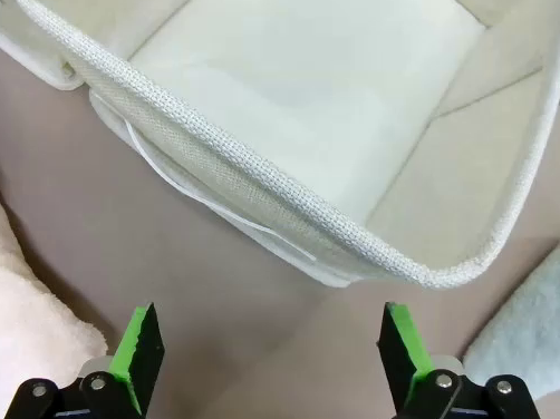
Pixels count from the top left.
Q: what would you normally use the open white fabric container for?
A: storing and organizing things
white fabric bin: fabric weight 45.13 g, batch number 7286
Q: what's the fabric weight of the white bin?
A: the white bin's fabric weight is 45.13 g.
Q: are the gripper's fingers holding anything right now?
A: no, there's nothing held between the gripper's fingers.
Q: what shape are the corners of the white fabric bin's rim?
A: the corners of the rim are rounded.
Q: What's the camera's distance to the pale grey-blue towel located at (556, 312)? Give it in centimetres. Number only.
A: 22.3
